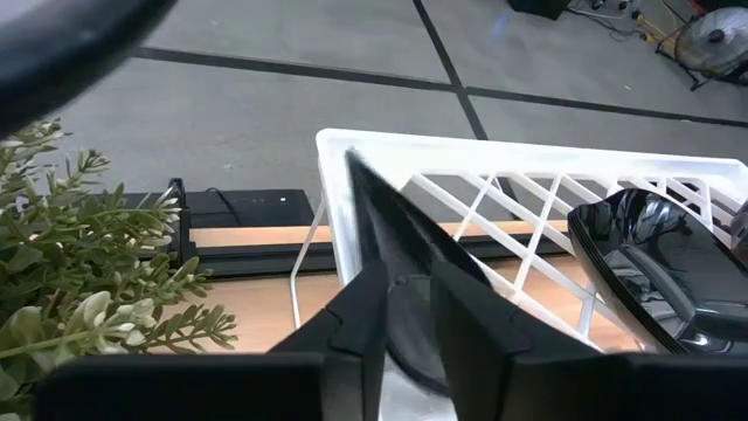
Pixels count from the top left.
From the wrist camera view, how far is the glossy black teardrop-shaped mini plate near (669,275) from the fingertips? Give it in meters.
0.140
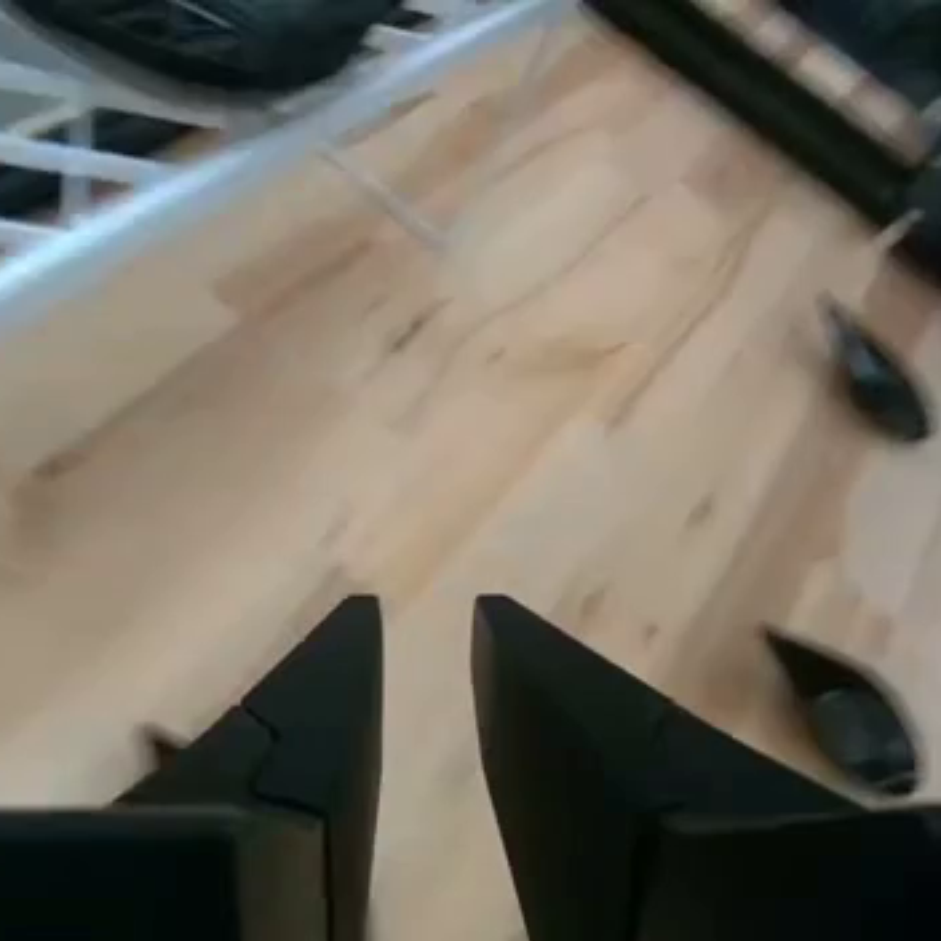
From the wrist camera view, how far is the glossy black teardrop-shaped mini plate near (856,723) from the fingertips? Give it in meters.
0.328
